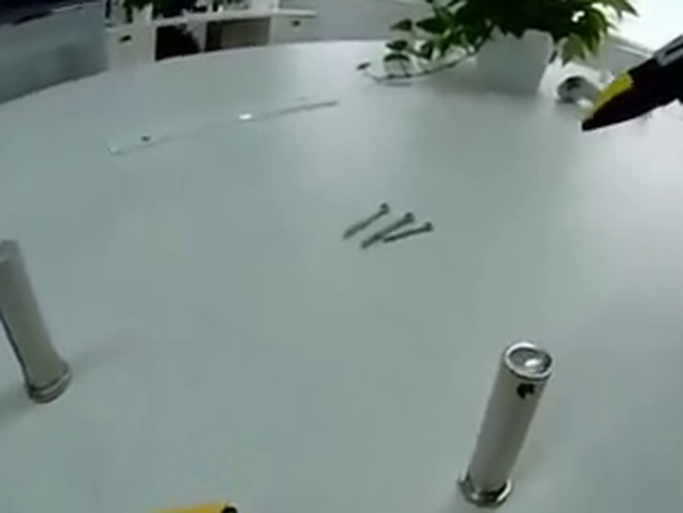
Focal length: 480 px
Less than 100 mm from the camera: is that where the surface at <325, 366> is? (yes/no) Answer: No
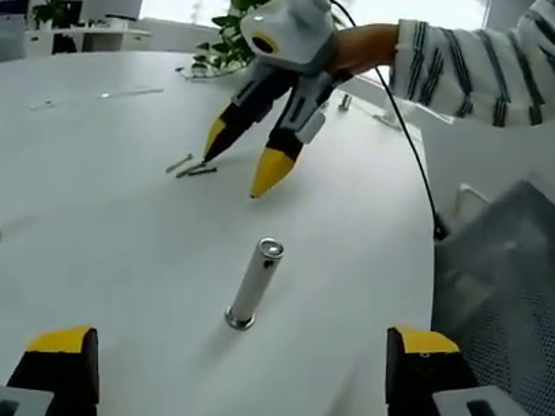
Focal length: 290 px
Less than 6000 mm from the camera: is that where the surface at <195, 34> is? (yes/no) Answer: Yes
